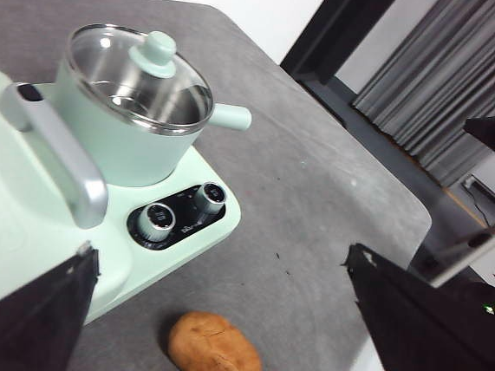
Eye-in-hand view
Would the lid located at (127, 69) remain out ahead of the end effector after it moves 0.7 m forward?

nope

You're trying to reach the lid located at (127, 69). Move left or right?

left

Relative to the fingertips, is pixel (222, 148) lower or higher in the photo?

higher

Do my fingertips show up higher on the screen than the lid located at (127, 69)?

nope

